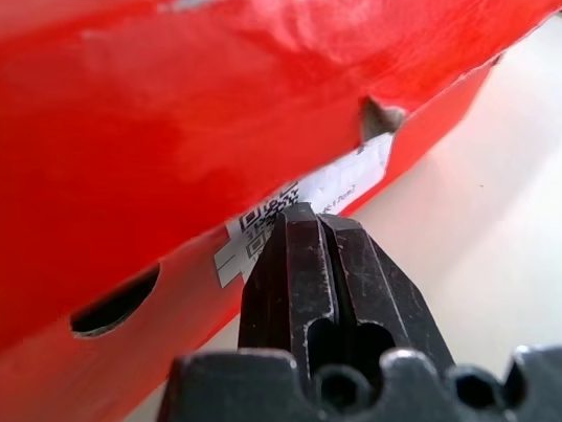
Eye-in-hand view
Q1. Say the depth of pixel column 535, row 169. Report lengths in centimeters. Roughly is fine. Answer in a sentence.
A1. The depth of pixel column 535, row 169 is 20 centimeters.

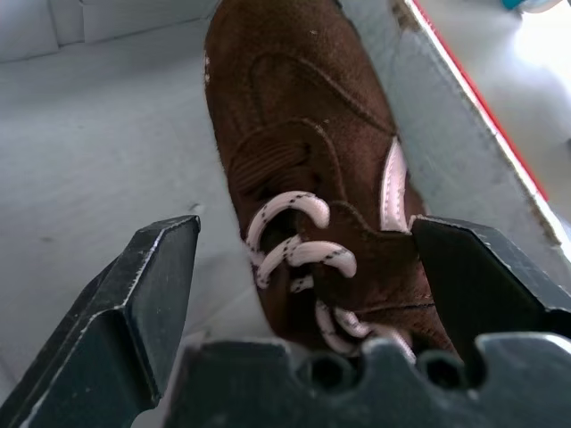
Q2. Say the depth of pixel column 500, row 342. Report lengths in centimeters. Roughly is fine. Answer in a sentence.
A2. The depth of pixel column 500, row 342 is 5 centimeters.

